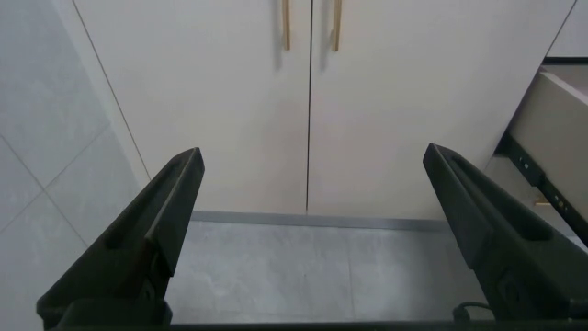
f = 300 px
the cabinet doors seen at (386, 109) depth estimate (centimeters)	60.4
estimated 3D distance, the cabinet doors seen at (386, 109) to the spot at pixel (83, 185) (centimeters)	63.2
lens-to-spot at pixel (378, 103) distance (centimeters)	59.6
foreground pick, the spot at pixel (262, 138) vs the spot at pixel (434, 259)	spot at pixel (262, 138)
